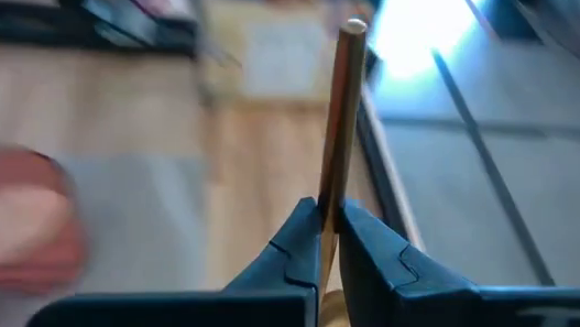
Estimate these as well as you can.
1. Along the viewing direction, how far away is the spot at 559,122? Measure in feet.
approx. 6.8 feet
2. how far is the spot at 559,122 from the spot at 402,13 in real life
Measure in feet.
approx. 4.0 feet
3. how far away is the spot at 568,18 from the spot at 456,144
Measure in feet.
approx. 6.4 feet
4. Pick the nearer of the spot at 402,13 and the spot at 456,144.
the spot at 456,144
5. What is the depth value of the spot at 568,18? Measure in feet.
approx. 8.9 feet
